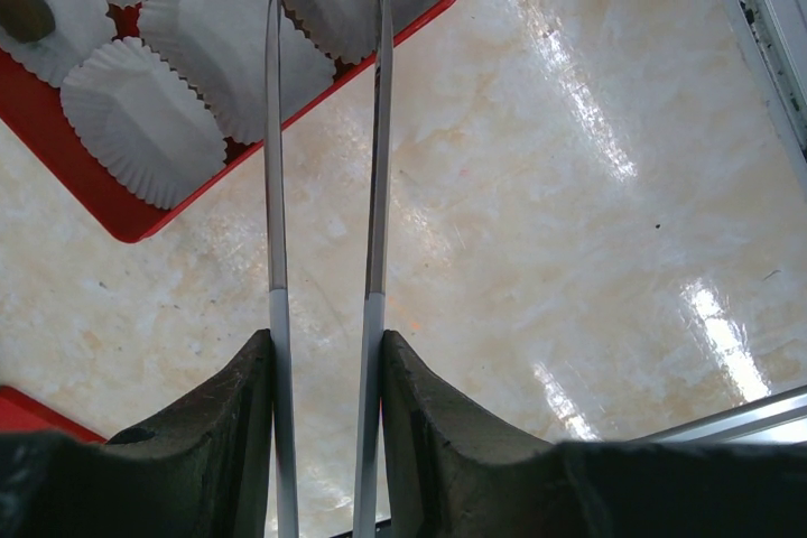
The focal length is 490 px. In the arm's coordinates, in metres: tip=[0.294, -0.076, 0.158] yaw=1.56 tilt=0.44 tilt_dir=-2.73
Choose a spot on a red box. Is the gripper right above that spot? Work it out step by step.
Red box: pixel (16, 94)
Where the gripper would land: (383, 195)
Gap right in the picture ~ -0.177 m
Gap up in the picture ~ 0.055 m
Picture right, in the arm's axes = (cos(yaw), sin(yaw)) = (cos(1.56), sin(1.56)) = (0.011, 1.000)
Picture up, in the arm's axes = (-sin(yaw), cos(yaw)) = (-1.000, 0.011)
Move = gap right * picture right + gap up * picture up = -0.177 * (0.011, 1.000) + 0.055 * (-1.000, 0.011) = (-0.057, -0.176) m
New position = tip + move = (0.294, -0.076) + (-0.057, -0.176) = (0.237, -0.252) m
Distance to move = sqrt((-0.057)**2 + (-0.176)**2) = 0.185 m
Lined up (within 0.02 m)? 0.185 >= 0.02, so no
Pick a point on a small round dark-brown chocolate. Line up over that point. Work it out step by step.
Small round dark-brown chocolate: pixel (21, 27)
Where the gripper would land: (383, 195)
Gap right in the picture ~ -0.187 m
Gap up in the picture ~ 0.084 m
Picture right, in the arm's axes = (cos(yaw), sin(yaw)) = (cos(1.56), sin(1.56)) = (0.011, 1.000)
Picture up, in the arm's axes = (-sin(yaw), cos(yaw)) = (-1.000, 0.011)
Move = gap right * picture right + gap up * picture up = -0.187 * (0.011, 1.000) + 0.084 * (-1.000, 0.011) = (-0.086, -0.186) m
New position = tip + move = (0.294, -0.076) + (-0.086, -0.186) = (0.208, -0.262) m
Distance to move = sqrt((-0.086)**2 + (-0.186)**2) = 0.205 m
Already lined up (within 0.02 m)? 0.205 >= 0.02, so no
